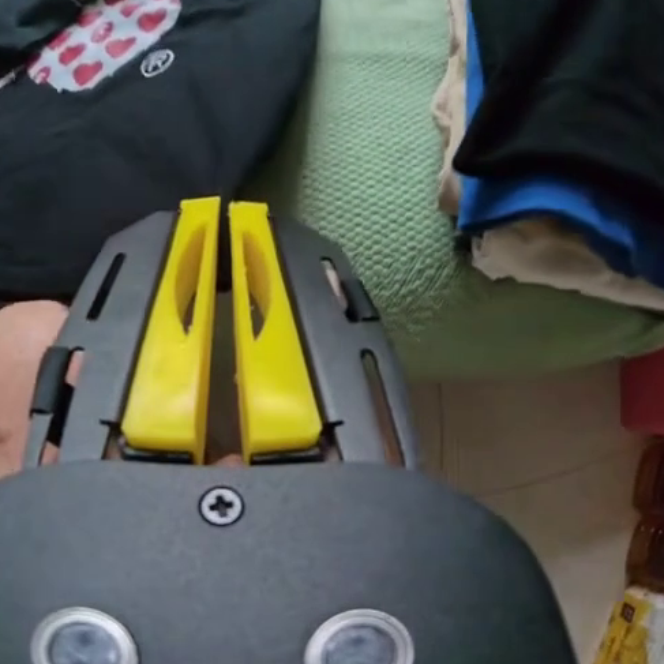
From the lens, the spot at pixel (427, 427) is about 0.716 meters away.
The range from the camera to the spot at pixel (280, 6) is 0.271 meters.
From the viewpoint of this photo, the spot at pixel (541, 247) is 0.211 meters away.
